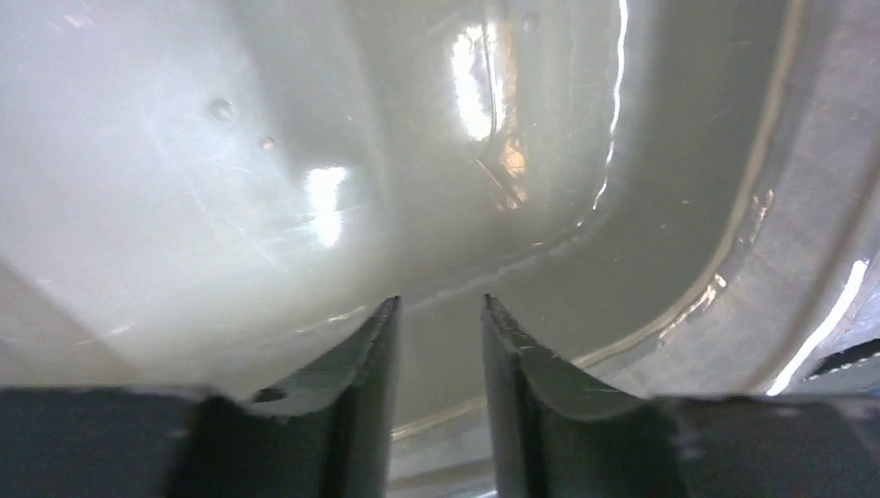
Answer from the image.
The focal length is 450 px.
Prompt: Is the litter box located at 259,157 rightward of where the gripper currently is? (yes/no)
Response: no

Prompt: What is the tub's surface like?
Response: Smooth and glossy, with bright reflections

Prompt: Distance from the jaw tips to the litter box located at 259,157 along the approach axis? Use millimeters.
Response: 60 millimeters

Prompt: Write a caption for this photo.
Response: A dark two-fingered gripper hovers over an empty, shiny grey plastic tub.

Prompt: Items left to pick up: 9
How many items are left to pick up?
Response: There are 9 items left to pick up.

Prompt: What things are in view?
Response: Grey plastic tub, two dark gripper fingers

